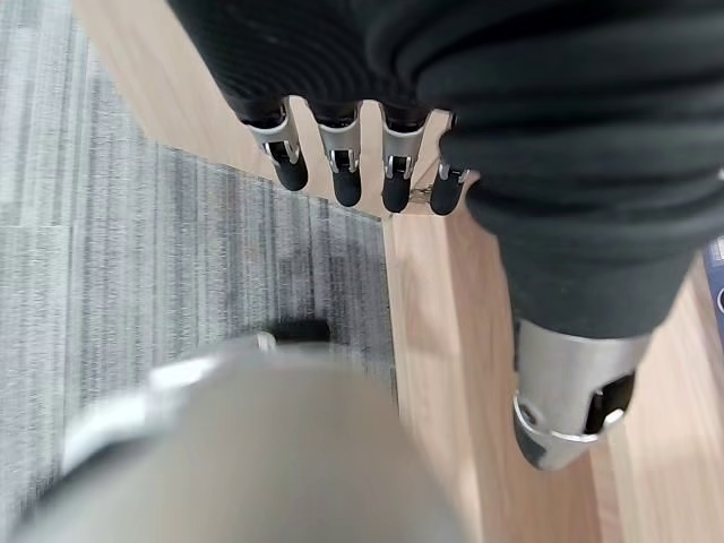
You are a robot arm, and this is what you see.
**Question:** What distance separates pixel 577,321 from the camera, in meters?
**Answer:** 0.063 meters.

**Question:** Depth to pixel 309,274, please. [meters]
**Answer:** 0.637 meters.

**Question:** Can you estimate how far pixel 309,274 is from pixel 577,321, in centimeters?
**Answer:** 59.3 centimeters.

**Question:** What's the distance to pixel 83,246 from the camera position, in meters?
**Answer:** 0.551 meters.

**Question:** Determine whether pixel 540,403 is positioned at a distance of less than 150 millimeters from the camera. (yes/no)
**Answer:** Yes.

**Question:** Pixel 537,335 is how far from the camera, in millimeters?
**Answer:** 71 millimeters.

